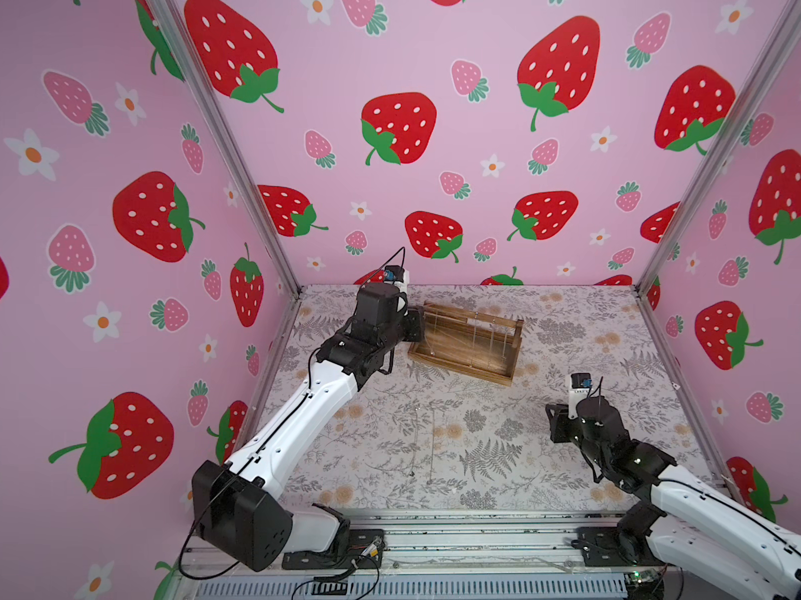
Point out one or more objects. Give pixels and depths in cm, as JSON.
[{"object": "aluminium base rail", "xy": [488, 553], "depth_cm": 75.3}]
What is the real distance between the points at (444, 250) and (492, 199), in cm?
23.0
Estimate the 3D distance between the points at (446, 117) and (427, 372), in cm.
65.1
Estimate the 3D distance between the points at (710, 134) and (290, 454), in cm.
112.6
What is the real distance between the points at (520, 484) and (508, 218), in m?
0.725
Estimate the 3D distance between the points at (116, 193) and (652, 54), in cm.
105.7
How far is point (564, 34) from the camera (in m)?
0.742
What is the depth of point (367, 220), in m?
1.083
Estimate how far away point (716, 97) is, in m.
0.827
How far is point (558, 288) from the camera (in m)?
1.241
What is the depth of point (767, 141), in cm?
79.9
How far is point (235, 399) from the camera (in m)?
0.944
